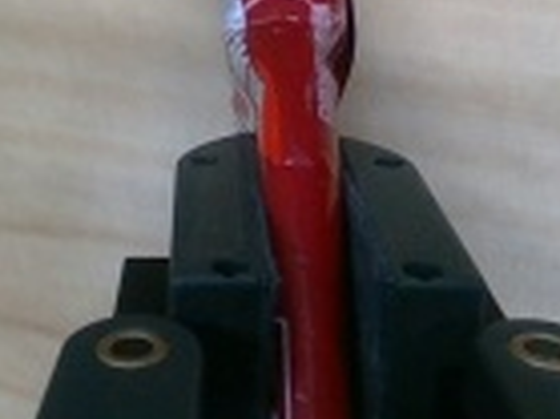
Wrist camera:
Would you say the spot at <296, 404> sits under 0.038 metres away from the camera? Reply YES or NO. NO
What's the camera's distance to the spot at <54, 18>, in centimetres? 13.9 centimetres
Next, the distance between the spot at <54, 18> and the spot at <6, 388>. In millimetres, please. 60 millimetres
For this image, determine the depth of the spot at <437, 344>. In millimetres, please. 76 millimetres
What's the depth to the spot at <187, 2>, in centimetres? 13.8 centimetres
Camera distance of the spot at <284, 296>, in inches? 3.3 inches
